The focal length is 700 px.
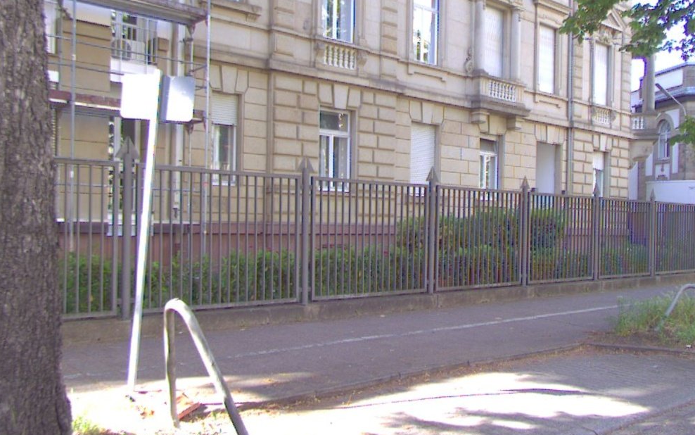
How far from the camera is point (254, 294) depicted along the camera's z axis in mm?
9966

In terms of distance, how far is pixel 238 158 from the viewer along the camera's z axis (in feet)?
52.6

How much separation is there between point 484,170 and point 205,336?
14.9 meters

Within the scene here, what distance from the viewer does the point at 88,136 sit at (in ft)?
44.8

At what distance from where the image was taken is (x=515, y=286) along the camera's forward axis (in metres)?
12.6

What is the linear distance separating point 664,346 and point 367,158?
1061cm

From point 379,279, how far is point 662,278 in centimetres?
851

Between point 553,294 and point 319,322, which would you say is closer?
point 319,322

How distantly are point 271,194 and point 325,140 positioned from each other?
2507 mm

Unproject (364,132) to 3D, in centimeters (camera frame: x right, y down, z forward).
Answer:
(43, -209, 1787)

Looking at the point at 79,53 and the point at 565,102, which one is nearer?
the point at 79,53

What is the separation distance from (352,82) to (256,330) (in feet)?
33.6

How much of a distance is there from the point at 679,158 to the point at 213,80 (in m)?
29.0

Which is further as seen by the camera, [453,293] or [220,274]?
[453,293]

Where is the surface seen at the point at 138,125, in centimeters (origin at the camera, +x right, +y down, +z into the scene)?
(-446, -188, 1520)

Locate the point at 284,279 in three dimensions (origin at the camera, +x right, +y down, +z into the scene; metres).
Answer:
(-0.91, 0.87, 10.21)

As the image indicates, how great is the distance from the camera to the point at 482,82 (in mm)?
20609

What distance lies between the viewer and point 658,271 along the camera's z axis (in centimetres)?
1687

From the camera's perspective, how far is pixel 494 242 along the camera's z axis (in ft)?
42.1

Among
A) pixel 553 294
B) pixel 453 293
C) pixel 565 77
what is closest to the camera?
pixel 453 293

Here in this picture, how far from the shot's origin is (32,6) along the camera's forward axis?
3.28 meters

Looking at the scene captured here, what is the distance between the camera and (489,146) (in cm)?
2182

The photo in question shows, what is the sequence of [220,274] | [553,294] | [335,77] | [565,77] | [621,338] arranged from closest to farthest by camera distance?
[621,338], [220,274], [553,294], [335,77], [565,77]
